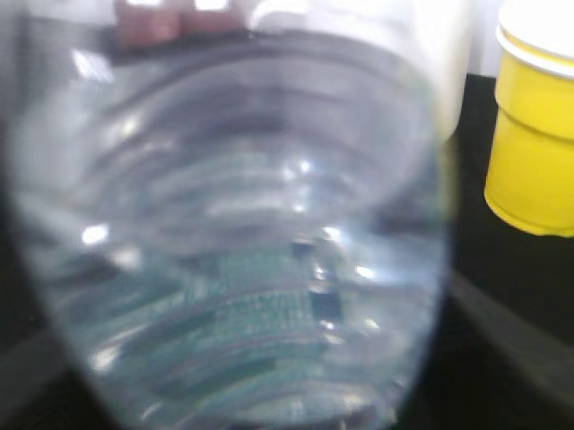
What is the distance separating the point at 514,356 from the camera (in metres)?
0.070

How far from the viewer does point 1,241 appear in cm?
17.7

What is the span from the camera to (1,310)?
0.478ft
